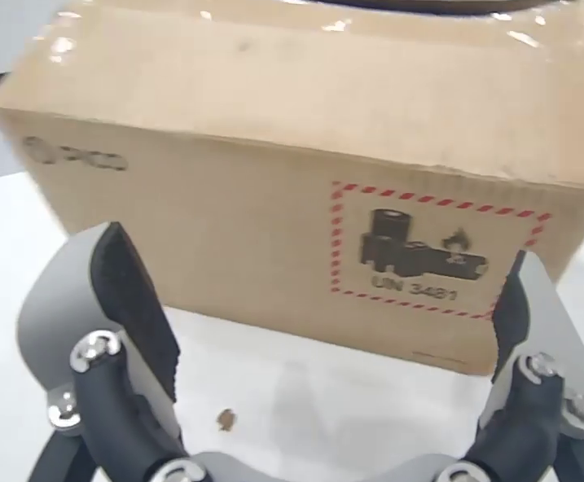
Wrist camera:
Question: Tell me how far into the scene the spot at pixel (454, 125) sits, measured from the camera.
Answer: 16.6 centimetres.

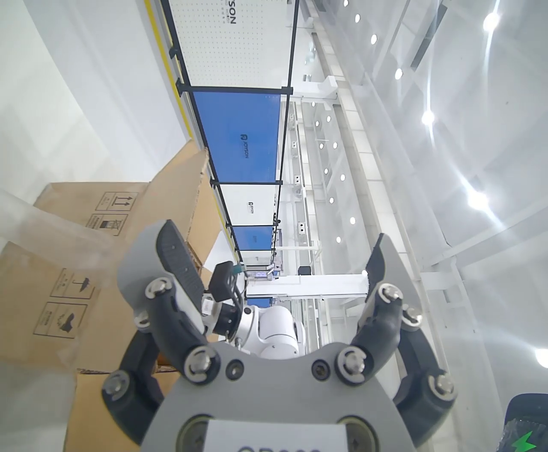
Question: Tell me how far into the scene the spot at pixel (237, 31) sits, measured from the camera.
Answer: 167.9 centimetres.

